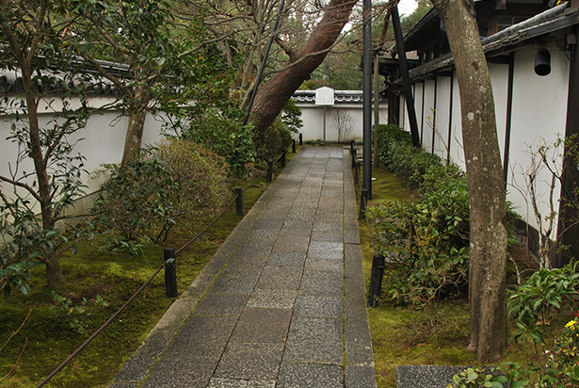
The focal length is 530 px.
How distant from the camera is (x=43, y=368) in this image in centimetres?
440

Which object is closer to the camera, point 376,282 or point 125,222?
point 376,282

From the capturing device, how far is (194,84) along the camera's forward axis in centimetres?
638

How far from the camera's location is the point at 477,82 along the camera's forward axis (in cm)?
422

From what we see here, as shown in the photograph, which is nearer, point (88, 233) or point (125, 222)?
point (88, 233)

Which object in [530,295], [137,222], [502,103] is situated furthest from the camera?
[502,103]

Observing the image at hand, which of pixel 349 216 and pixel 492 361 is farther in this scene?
pixel 349 216

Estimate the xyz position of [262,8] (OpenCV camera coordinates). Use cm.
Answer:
(-63, -433, 1240)

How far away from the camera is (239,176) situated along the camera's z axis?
41.0 ft

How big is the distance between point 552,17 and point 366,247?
4012mm

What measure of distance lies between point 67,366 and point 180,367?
0.95 m

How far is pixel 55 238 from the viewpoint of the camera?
459 centimetres

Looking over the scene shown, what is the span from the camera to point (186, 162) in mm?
8048

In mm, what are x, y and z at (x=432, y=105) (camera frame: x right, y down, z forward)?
(4106, -2551, 15149)

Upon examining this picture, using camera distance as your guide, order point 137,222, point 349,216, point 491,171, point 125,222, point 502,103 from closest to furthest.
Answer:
point 491,171 → point 137,222 → point 125,222 → point 502,103 → point 349,216

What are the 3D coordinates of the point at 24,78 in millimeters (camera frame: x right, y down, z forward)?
(-2465, -1071, 4994)

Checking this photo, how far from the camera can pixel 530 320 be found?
3210mm

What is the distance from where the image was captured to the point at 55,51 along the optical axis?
213 inches

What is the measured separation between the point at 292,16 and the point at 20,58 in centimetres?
1133

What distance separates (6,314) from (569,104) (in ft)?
19.6

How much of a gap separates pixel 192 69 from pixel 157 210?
1656 millimetres

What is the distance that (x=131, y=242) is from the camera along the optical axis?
16.6 ft

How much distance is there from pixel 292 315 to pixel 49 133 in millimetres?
3034
